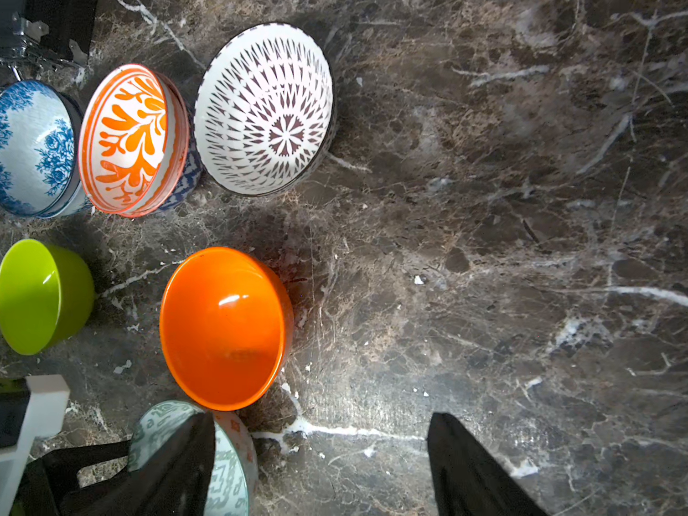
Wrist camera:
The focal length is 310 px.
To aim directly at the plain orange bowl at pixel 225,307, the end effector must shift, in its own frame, down.
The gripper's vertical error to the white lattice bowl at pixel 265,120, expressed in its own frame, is 2.5 in up.
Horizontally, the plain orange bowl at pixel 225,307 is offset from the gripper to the left.
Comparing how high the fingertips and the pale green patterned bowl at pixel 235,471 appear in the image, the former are higher.
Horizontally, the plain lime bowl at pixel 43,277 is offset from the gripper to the left.
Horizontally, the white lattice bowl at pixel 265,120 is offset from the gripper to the left.
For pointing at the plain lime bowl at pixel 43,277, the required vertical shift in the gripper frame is down.
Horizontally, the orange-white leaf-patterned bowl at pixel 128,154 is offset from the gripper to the left.
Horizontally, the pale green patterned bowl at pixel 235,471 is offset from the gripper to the left.
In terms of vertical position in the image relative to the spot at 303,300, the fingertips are further down.
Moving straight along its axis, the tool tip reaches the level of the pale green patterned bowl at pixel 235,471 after 3.0 in.
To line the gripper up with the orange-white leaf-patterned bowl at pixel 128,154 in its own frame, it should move 7.3 in left and 1.3 in up.
